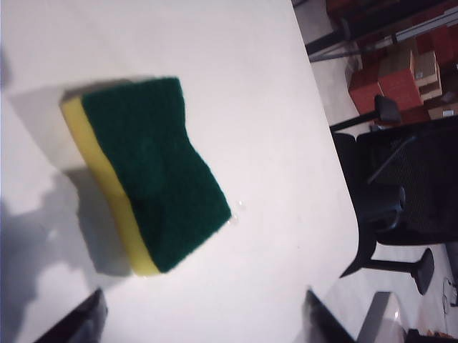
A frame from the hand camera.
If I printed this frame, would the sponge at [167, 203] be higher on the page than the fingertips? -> Yes.
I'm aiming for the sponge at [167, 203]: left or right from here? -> I'd say left.
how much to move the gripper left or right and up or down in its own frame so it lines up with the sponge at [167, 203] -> It's 3.0 centimeters left and 2.7 centimeters down.
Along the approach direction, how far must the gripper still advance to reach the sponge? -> About 9.0 centimeters along the axis.
